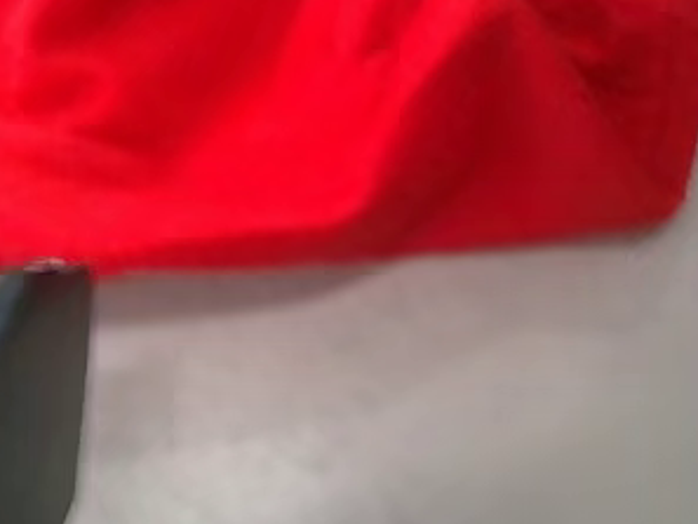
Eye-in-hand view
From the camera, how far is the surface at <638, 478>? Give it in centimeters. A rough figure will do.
The depth is 10 centimeters.
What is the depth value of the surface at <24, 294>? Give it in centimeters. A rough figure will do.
I'd say 8 centimeters.
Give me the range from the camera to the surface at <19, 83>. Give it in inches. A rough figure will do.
It's roughly 5 inches from the lens.
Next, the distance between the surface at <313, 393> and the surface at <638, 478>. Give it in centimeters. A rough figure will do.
roughly 4 centimeters
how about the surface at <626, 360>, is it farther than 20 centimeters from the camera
no
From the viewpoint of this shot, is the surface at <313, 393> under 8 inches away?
yes
